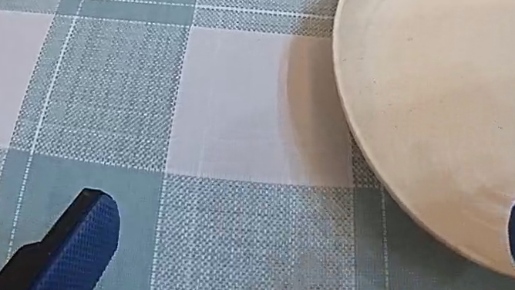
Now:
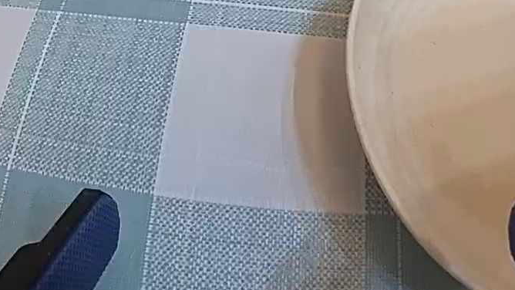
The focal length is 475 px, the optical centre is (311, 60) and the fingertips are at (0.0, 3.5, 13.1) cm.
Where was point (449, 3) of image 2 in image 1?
[427, 5]
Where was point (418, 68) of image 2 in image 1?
[399, 62]
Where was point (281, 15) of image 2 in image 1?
[275, 18]
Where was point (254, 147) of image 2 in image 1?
[253, 131]
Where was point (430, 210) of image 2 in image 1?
[416, 188]
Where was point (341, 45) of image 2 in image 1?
[328, 43]
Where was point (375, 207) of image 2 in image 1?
[361, 181]
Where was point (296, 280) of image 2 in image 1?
[292, 245]
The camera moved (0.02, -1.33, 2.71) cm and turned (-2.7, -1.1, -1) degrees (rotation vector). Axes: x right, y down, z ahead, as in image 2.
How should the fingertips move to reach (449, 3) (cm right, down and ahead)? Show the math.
Match in image 1: (427, 5)
Lens distortion: small
With the camera's turn undone = (427, 5) rotated by (2.7, 1.1, 1) degrees = (439, -16)
Parallax in y = -16 - 3 = -19 px
Pixels from centre = -16 - 60 = -76 px
Depth = (focal length · move down - pixels from centre · move ahead) / parallax = (475 · (-1.33) - (-76) · 2.71) / (-19) = (-631.75 - (-205.96)) / (-19) = -425.79 / (-19) = 22.4 cm
Right of the camera ≈ 6.8 cm
Down from the camera ≈ -2.8 cm
From the fingertips = (right, down, depth) - fingertips = (6.8, -2.8, 22.4) - (0.0, 3.5, 13.1) = (6.8, -6.3, 9.3) cm
Between the fingers? no
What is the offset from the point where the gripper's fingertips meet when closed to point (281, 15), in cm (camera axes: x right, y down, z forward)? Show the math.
Match in image 1: (275, 18)
Lens distortion: small
With the camera's turn undone = (275, 18) rotated by (2.7, 1.1, 1) degrees = (285, -5)
Parallax in y = -5 - 15 = -20 px
Pixels from centre = -5 - 60 = -65 px
Depth = (focal length · move down - pixels from centre · move ahead) / parallax = (475 · (-1.33) - (-65) · 2.71) / (-20) = (-631.75 - (-176.15)) / (-20) = -455.6 / (-20) = 22.8 cm
Right of the camera = (x - centre x) · depth / focal length = (281 - 311) · 22.8 / 475 = -1.4 cm
Down from the camera = (y - centre y) · depth / focal length = (15 - 60) · 22.8 / 475 = -2.2 cm
From the fingertips = (right, down, depth) - fingertips = (-1.4, -2.2, 22.8) - (0.0, 3.5, 13.1) = (-1.4, -5.7, 9.7) cm
Between the fingers? no
